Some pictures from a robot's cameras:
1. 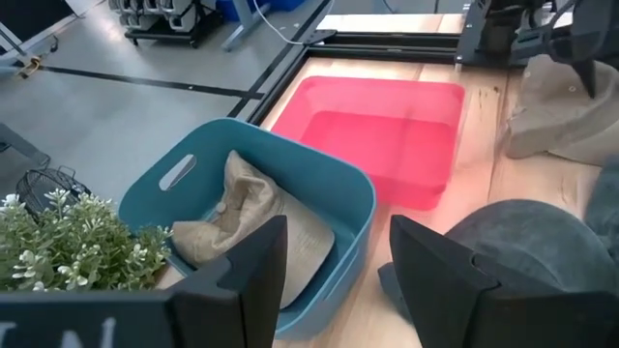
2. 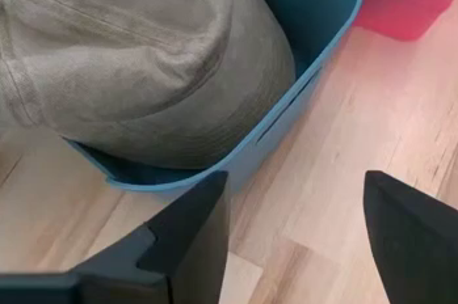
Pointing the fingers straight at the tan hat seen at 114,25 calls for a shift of 3.4 inches left and 1.0 inches up.
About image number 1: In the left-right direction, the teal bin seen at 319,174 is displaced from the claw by 0.1 inches left.
